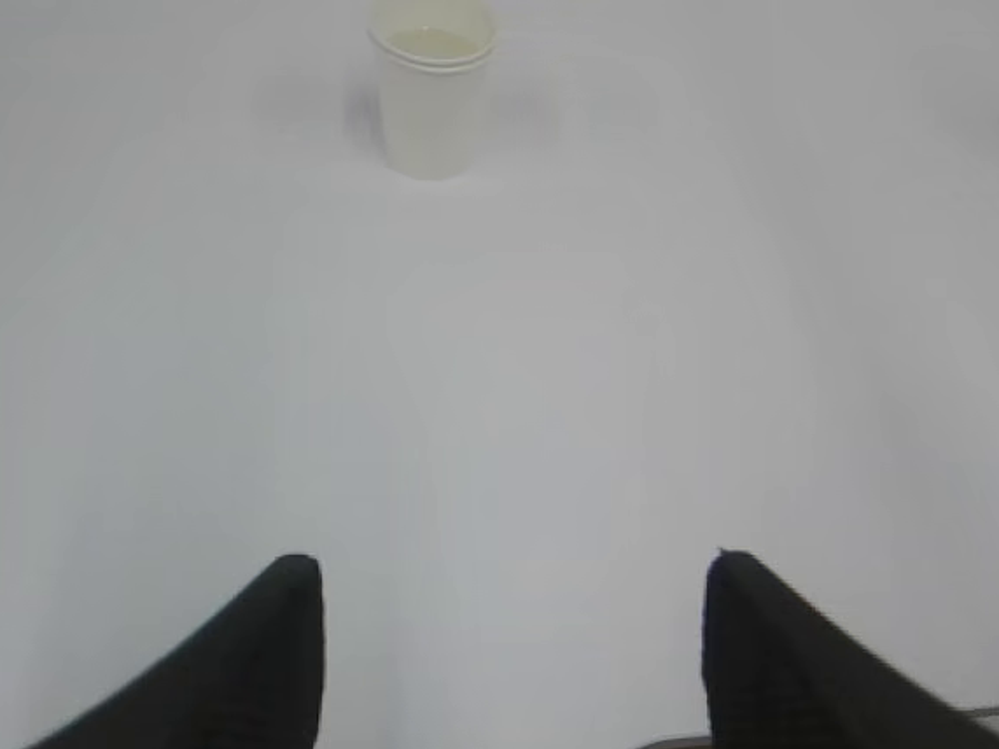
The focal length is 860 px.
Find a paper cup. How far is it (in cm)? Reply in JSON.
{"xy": [434, 90], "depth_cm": 45.7}
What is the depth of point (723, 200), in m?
0.541
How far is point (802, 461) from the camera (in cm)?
42.9
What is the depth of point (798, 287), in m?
0.502
